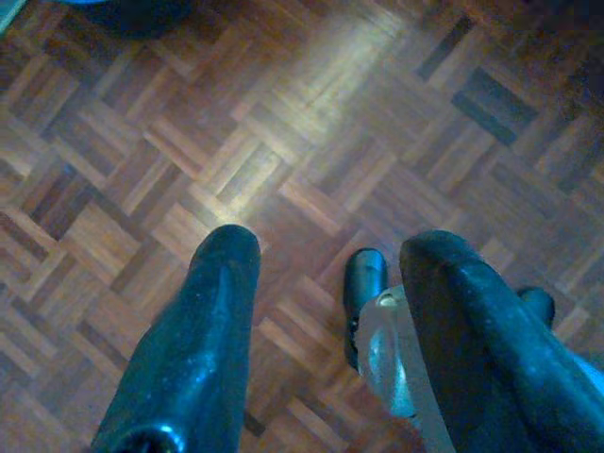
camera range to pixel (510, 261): 64.7 cm
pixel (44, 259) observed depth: 73.4 cm
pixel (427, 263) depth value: 8.6 cm
